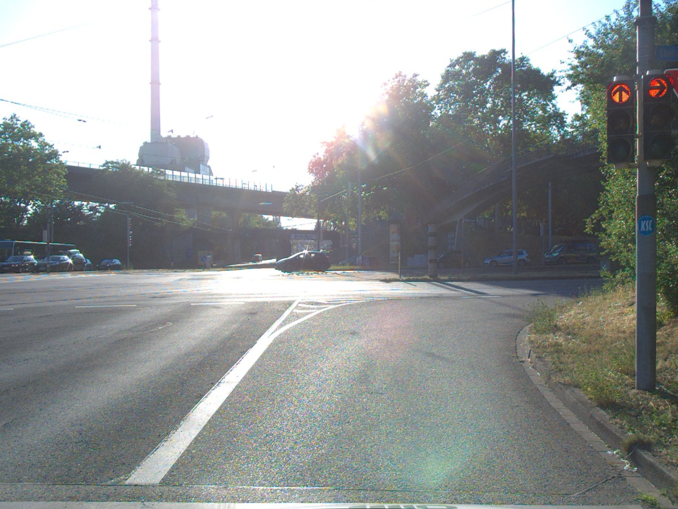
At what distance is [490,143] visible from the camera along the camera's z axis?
7211 centimetres

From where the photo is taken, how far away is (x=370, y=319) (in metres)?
15.1

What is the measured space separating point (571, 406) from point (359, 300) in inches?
537

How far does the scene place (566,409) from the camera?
679 centimetres

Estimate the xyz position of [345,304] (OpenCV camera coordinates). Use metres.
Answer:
(0.17, 1.32, 19.12)

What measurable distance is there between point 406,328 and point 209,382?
5.99 metres

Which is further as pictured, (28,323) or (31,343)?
(28,323)

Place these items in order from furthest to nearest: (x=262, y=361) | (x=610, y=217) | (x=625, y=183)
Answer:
(x=610, y=217), (x=625, y=183), (x=262, y=361)

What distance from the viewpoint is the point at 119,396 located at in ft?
23.7

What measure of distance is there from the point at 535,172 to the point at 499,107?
95.4 feet

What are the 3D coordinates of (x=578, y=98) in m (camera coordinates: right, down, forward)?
(4.56, -2.83, 12.85)

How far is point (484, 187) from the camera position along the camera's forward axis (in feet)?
185

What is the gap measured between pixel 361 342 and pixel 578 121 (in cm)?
7328

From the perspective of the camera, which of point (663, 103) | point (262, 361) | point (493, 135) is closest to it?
point (663, 103)

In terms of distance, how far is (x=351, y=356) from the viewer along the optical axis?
9.95 meters

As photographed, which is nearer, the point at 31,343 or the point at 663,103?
the point at 663,103

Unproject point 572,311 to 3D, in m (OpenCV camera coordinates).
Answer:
(5.04, 1.17, 14.60)

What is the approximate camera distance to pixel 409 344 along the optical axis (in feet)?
36.7

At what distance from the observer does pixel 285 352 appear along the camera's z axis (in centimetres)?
1016

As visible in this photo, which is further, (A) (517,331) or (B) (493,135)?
(B) (493,135)

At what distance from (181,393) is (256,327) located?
6.22 metres

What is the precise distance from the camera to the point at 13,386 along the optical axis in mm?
7835

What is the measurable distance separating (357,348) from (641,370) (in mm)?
4652
